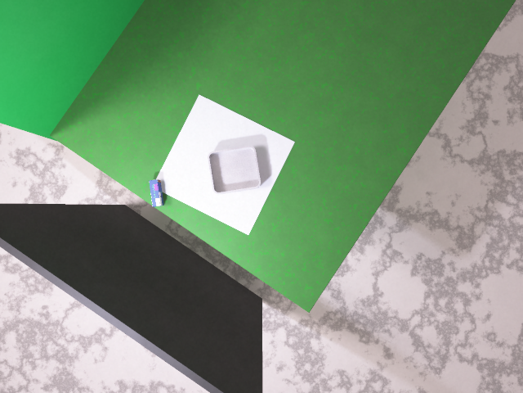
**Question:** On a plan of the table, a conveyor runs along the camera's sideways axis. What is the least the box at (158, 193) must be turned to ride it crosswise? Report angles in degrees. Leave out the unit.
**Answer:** 7

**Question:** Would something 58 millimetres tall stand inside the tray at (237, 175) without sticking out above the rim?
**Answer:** no

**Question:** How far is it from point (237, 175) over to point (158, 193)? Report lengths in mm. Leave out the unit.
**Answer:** 248

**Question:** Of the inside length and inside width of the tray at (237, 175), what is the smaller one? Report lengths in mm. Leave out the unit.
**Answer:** 122

